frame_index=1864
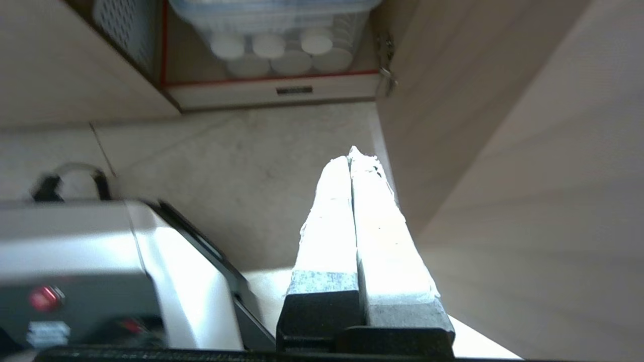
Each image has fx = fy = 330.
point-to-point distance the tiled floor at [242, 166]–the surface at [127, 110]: 0.239 m
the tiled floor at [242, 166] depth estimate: 0.698 m
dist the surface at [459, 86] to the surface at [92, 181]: 0.729 m
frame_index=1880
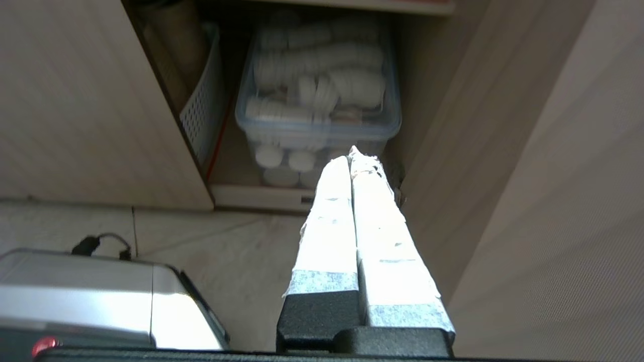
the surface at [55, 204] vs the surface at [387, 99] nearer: the surface at [387, 99]
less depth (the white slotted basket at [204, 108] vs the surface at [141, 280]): the surface at [141, 280]
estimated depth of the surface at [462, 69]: 0.403 m
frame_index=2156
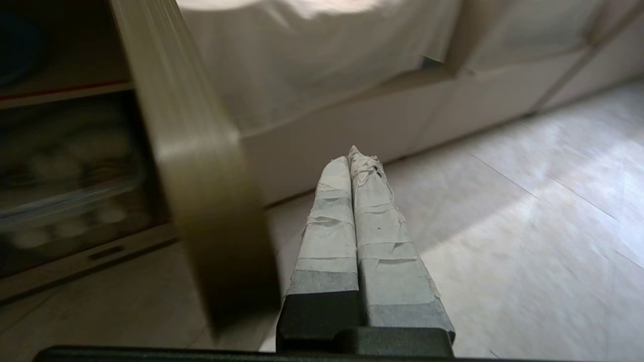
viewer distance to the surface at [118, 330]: 0.771 m
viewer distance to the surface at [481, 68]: 0.943 m
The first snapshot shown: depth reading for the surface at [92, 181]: 0.683 m
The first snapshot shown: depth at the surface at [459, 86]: 0.347 m
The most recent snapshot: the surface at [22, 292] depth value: 0.767 m
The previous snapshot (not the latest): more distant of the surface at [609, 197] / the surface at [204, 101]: the surface at [204, 101]
